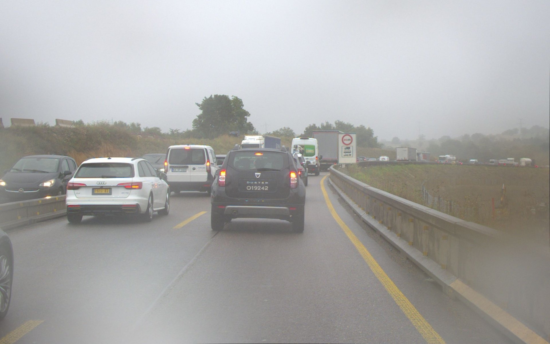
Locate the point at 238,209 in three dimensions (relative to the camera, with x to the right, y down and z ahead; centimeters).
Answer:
(-64, 75, 1814)

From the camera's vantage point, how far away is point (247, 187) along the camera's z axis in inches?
713

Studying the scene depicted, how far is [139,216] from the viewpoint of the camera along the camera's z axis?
20214 mm

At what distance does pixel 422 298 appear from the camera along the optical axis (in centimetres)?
1064

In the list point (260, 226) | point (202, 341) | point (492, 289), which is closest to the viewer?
point (202, 341)

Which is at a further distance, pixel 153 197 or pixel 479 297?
pixel 153 197

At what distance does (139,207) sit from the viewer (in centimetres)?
2017

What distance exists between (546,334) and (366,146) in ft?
187

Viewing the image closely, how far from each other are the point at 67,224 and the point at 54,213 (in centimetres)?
37

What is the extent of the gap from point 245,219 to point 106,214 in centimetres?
356

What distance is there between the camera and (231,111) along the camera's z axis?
18113 mm

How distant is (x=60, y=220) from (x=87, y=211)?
56cm

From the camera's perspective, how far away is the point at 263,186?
18.0 meters

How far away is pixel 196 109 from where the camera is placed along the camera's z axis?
1814cm

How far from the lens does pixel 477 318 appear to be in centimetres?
912

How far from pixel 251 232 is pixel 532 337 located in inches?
432

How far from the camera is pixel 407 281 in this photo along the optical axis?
1185cm

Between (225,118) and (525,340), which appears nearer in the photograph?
(525,340)

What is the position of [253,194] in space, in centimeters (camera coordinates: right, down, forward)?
(-37, 47, 1812)

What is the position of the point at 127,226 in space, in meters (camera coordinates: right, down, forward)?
(-2.99, 1.18, 20.16)

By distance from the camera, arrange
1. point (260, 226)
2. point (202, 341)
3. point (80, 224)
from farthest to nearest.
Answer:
point (80, 224) → point (260, 226) → point (202, 341)

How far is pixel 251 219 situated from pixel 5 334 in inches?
400

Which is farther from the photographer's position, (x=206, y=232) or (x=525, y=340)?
(x=206, y=232)
